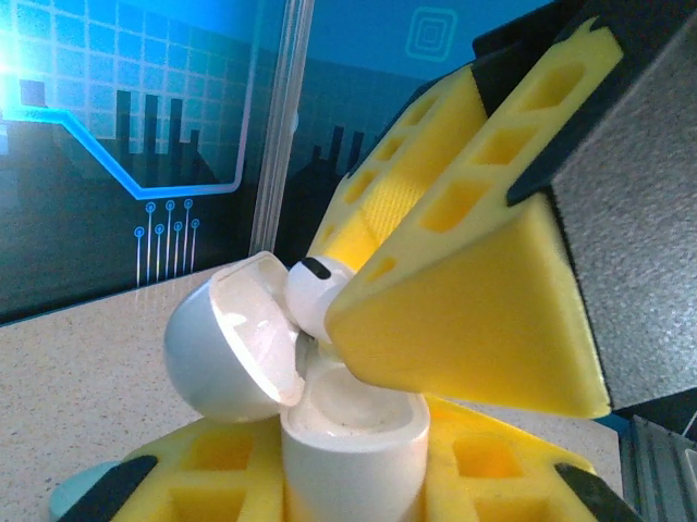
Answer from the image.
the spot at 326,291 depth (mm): 78
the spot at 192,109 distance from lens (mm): 675
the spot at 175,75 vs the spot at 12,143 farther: spot at 175,75
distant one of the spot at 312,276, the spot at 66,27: spot at 66,27
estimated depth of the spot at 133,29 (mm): 558
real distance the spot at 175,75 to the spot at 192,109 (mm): 57
